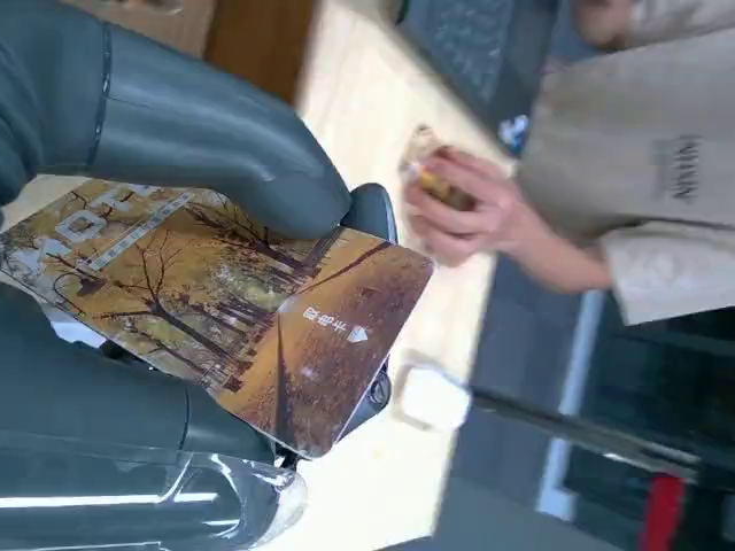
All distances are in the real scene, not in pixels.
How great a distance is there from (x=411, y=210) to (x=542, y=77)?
258 millimetres

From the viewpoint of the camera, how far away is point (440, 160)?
0.413m

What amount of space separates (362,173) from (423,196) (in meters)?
0.069

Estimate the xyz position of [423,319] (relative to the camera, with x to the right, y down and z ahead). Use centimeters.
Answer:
(4.8, 3.9, 43.7)

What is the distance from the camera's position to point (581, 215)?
0.721 m

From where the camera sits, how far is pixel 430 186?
0.412 metres

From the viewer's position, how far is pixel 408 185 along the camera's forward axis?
40.4 centimetres

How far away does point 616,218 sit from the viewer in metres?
0.691

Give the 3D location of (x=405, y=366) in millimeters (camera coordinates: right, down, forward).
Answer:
(32, 78, 428)

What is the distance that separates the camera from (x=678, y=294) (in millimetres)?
609

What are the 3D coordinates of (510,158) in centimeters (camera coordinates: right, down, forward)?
(14.8, -12.2, 52.8)

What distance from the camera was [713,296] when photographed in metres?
0.598

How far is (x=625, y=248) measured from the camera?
2.062ft

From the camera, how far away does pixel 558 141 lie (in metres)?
0.726
